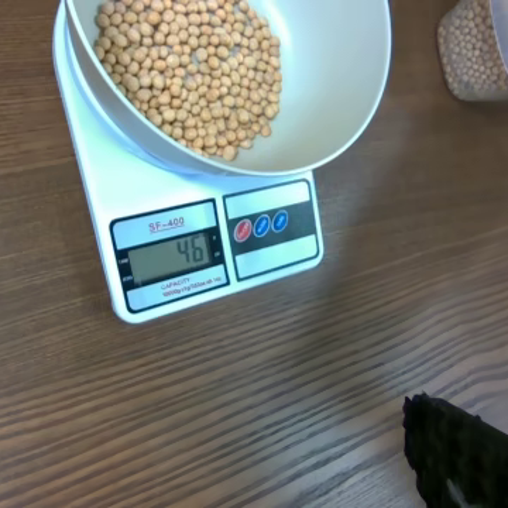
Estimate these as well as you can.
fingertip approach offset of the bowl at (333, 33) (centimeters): 22
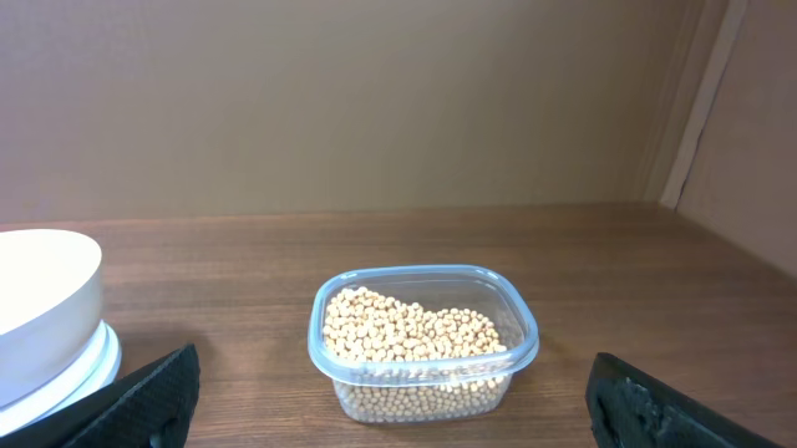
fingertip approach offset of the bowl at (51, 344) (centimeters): 13
